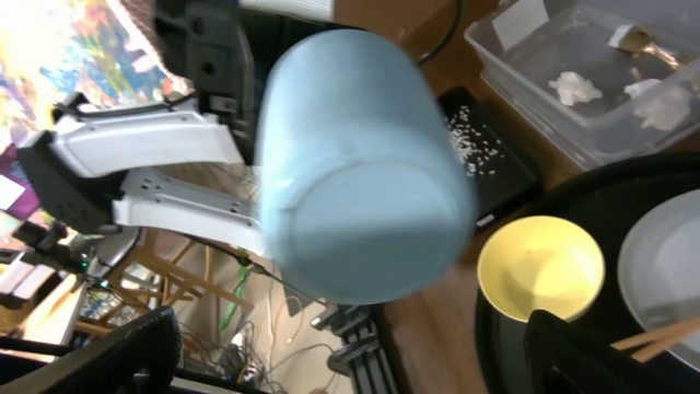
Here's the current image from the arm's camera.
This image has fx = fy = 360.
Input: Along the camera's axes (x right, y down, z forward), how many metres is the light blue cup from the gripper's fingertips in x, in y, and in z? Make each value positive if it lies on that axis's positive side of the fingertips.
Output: [0.005, -0.034, -0.011]
